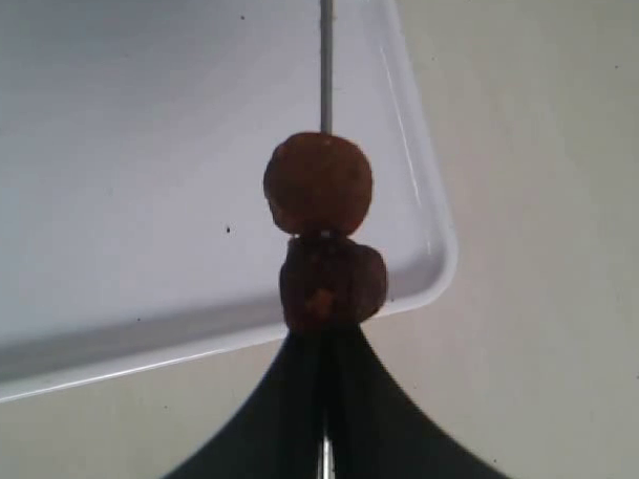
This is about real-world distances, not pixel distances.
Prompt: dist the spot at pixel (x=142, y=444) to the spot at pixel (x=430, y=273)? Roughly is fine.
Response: 0.14 meters

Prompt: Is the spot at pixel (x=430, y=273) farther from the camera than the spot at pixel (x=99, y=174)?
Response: yes

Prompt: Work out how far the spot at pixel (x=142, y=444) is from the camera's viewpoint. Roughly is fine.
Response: 0.20 meters

